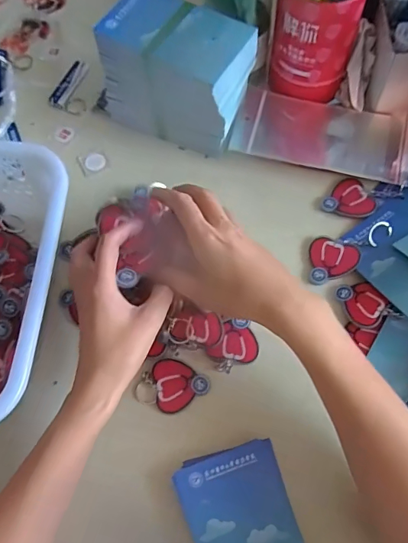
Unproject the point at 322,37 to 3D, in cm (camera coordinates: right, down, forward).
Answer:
(12.0, -23.3, 46.5)

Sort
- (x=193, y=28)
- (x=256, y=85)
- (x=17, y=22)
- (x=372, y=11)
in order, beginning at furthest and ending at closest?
1. (x=17, y=22)
2. (x=256, y=85)
3. (x=372, y=11)
4. (x=193, y=28)

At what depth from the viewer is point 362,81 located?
1.714 feet

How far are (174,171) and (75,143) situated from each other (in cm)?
12.5

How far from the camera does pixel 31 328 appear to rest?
13.90 inches

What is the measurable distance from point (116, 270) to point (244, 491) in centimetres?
21.4

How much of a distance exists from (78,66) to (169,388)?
420mm

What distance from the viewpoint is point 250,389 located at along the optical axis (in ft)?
1.307

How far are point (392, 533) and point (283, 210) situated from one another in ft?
1.044

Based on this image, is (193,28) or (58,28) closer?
(193,28)

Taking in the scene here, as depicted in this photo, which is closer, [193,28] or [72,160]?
[193,28]

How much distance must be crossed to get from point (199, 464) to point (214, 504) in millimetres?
34

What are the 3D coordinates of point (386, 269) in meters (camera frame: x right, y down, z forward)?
(0.179, -0.001, 0.425)

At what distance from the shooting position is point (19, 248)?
453mm

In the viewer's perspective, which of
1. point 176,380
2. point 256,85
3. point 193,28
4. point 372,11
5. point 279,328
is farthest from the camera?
point 256,85

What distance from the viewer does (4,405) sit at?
1.072 ft

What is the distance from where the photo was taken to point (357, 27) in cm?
48.0

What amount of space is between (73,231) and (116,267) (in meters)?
0.128

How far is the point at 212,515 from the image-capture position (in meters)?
0.338

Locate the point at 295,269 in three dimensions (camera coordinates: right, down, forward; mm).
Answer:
(94, 0, 447)

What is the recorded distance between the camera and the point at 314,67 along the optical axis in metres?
0.493

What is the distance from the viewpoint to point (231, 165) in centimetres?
51.4
